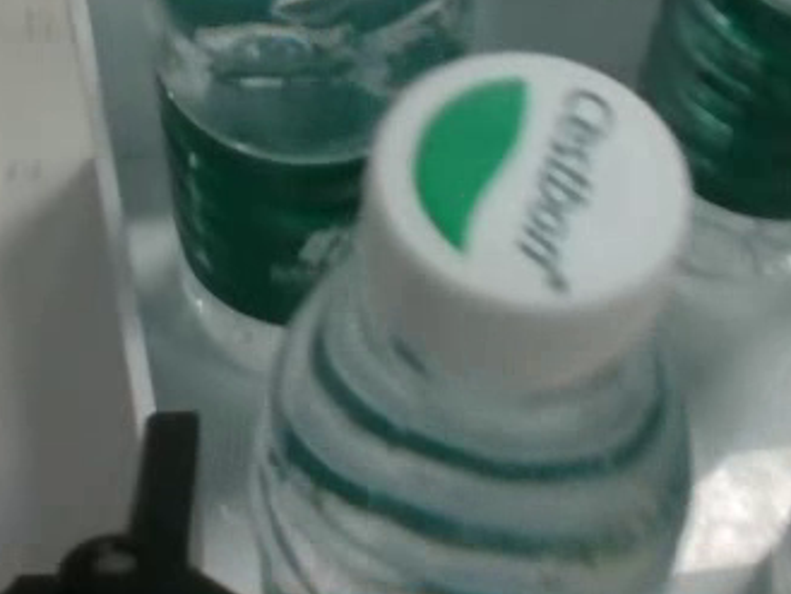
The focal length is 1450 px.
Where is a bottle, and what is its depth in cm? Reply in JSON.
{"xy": [472, 472], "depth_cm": 16.5}
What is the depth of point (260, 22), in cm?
24.8
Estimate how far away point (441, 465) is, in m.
0.17
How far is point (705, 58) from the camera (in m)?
0.30
